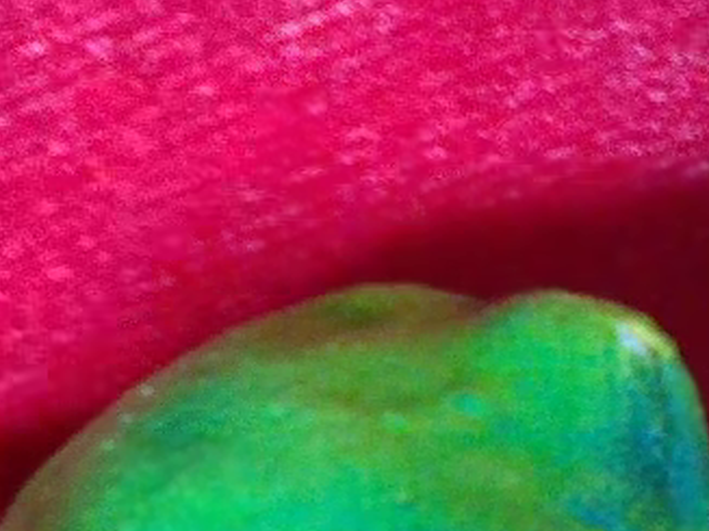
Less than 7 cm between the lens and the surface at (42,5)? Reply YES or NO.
NO.
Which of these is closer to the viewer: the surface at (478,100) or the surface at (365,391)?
surface at (365,391)
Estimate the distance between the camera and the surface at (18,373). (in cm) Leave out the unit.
12.5
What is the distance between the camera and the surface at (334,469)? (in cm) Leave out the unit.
8.4
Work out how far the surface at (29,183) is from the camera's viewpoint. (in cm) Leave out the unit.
11.7
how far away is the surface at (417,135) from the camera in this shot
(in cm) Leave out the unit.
11.7
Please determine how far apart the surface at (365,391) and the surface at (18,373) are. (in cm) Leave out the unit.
4.9
